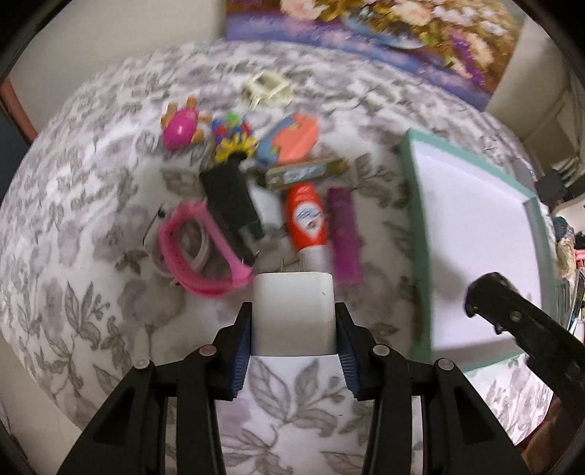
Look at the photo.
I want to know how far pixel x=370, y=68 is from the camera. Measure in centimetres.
approx. 27.8 centimetres

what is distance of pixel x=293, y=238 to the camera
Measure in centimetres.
approx. 15.5 centimetres

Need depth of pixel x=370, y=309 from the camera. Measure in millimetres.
approx. 157 millimetres

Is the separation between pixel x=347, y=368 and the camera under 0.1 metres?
yes

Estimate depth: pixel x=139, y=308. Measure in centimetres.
approx. 14.4 centimetres

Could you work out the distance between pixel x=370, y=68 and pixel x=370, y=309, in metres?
approx. 0.392 metres

